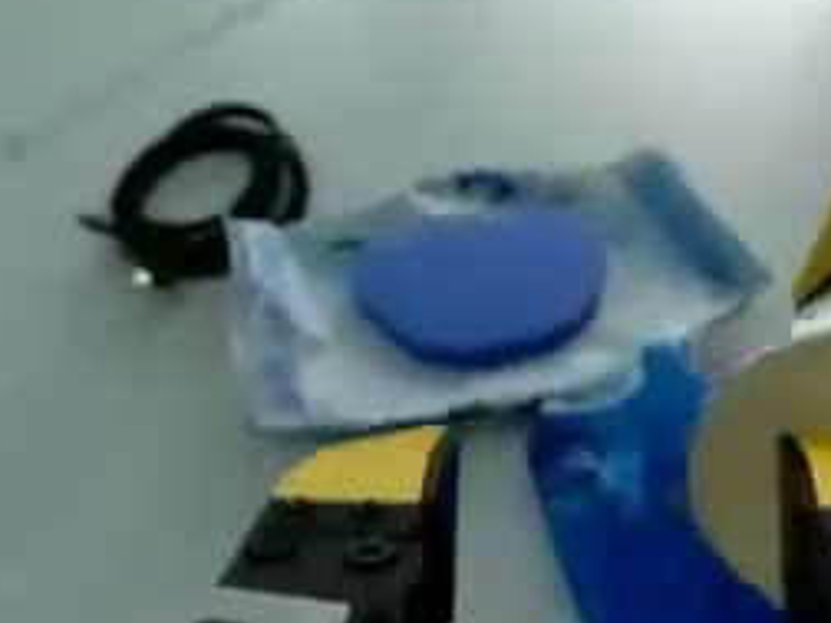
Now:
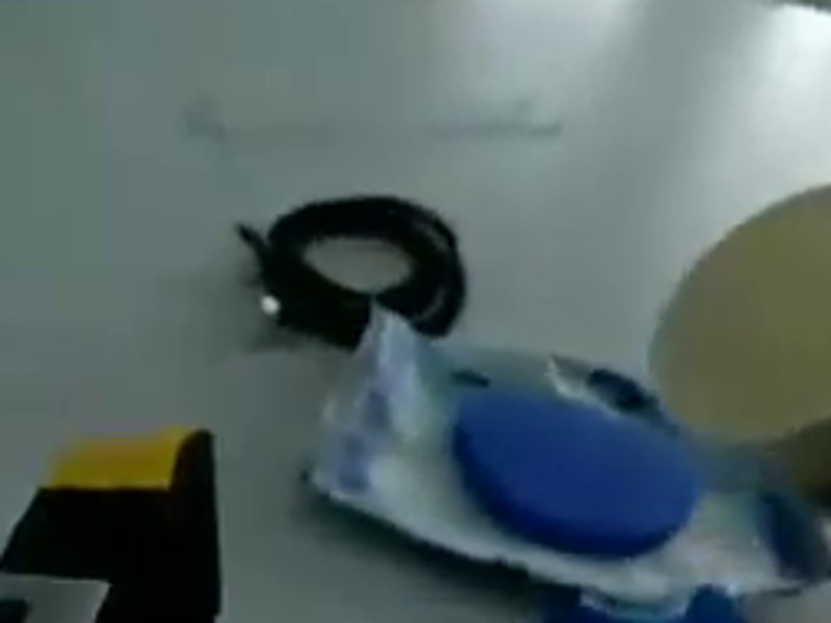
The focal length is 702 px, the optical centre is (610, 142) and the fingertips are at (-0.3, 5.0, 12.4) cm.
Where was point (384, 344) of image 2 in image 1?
[252, 254]
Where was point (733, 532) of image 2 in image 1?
[655, 277]
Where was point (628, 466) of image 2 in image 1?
[529, 258]
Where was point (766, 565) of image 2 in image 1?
[700, 296]
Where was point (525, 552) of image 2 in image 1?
[473, 387]
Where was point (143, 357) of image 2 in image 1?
[70, 392]
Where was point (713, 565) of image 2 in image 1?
[647, 320]
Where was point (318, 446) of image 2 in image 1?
[246, 385]
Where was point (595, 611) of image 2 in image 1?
[560, 414]
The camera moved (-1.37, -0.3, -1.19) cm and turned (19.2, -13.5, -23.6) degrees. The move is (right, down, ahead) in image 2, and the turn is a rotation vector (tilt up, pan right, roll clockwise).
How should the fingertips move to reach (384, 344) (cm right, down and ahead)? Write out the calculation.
Match in image 1: (252, 254)
Lens distortion: too large to triangulate
Depth by eye ~ 27.3 cm
Right of the camera ~ -9.4 cm
Down from the camera ~ 8.4 cm
From the fingertips = (right, down, depth) - fingertips = (-9.4, 8.4, 27.3) - (-0.3, 5.0, 12.4) = (-9.1, 3.4, 14.9) cm
Would the fingertips close on that exact spot? no
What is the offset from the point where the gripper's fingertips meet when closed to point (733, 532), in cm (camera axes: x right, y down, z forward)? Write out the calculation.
Match in image 1: (655, 277)
Lens distortion: too large to triangulate
Depth by eye ~ 26.2 cm
Right of the camera ~ 5.3 cm
Down from the camera ~ 16.6 cm
From the fingertips = (right, down, depth) - fingertips = (5.3, 16.6, 26.2) - (-0.3, 5.0, 12.4) = (5.6, 11.6, 13.8) cm
Would the fingertips close on that exact spot? no
